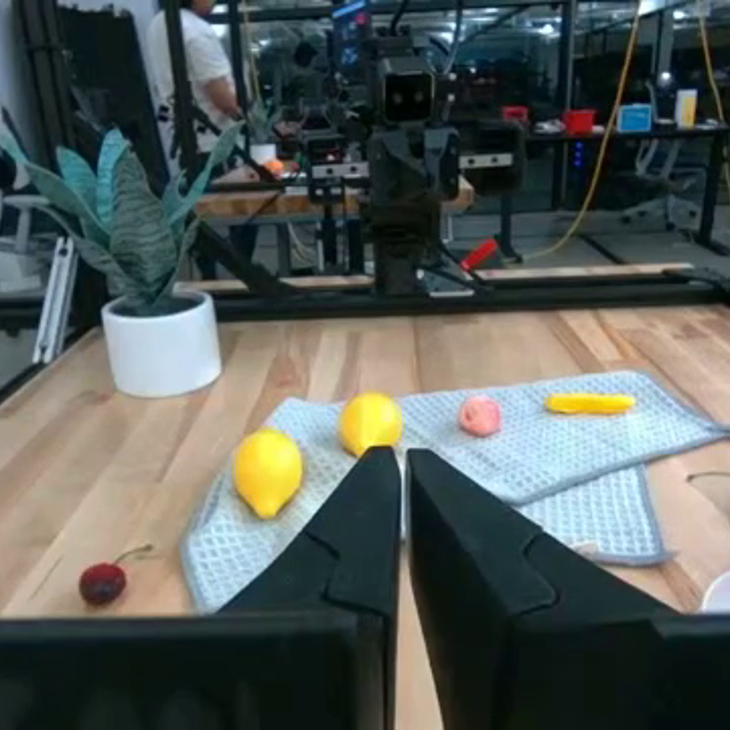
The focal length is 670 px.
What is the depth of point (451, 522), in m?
0.079
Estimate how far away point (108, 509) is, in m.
0.425
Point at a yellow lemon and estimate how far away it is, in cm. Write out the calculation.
Position in the image: (268, 457)
Edges: (241, 444), (293, 496)
Apparent span = sqrt((293 - 241)^2 + (496 - 444)^2) = 74 px
Physical span: about 4.5 cm
Depth = focal length * physical span / apparent span = 670 * 4.5 / 74 = 40.7 cm
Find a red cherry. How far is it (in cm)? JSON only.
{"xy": [102, 580], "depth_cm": 34.8}
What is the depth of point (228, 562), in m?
0.369
